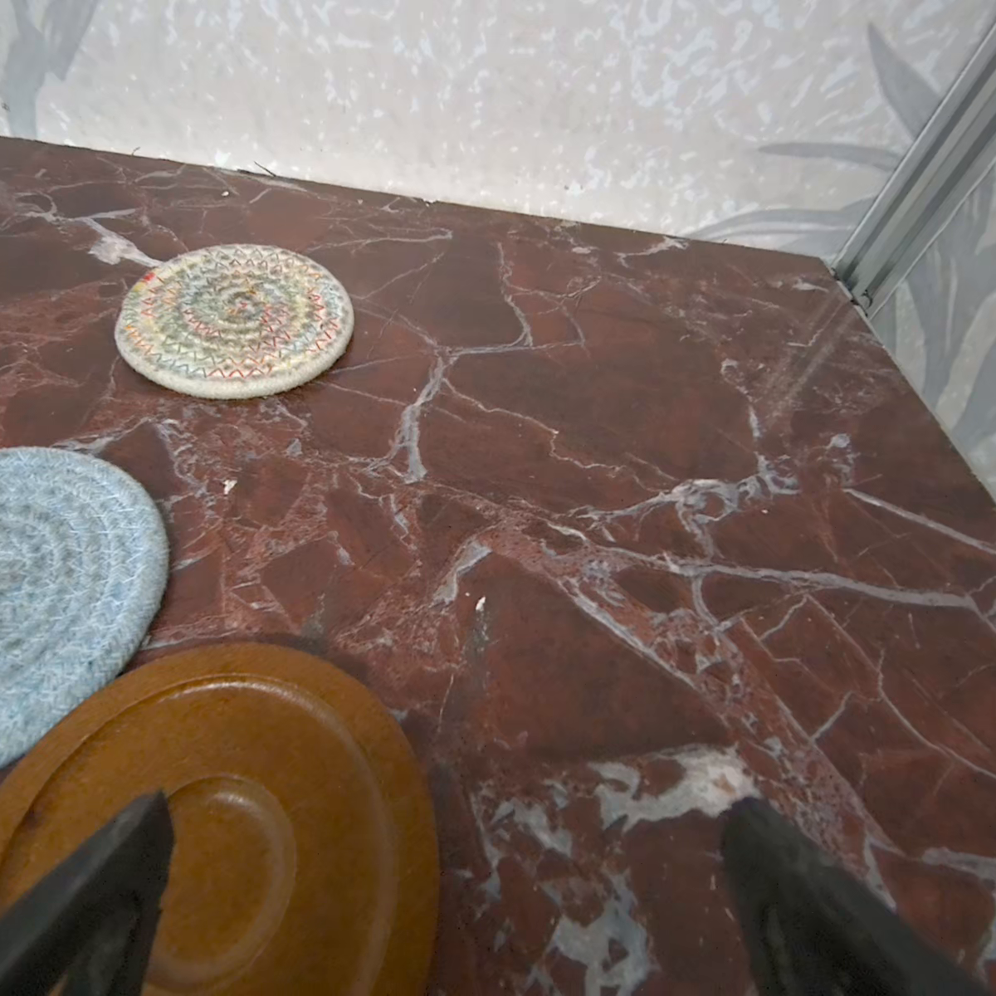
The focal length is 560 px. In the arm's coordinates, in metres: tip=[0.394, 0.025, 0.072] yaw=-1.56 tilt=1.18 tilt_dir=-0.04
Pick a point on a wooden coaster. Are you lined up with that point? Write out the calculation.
Wooden coaster: pixel (302, 890)
Spot straight below the gripper: (407, 881)
Offset right in the picture ~ -0.025 m
Offset up in the picture ~ -0.001 m
Picture right, in the arm's axes = (cos(yaw), sin(yaw)) = (cos(-1.56), sin(-1.56)) = (0.011, -1.000)
Picture up, in the arm's axes = (-sin(yaw), cos(yaw)) = (1.000, 0.011)
Move = offset right * picture right + offset up * picture up = -0.025 * (0.011, -1.000) + (-0.001) * (1.000, 0.011) = (-0.001, 0.025) m
New position = tip + move = (0.394, 0.025) + (-0.001, 0.025) = (0.393, 0.050) m
Length of the move = sqrt((-0.001)**2 + 0.025**2) = 0.025 m
Lined up (within 0.02 m)? 0.025 >= 0.02, so no
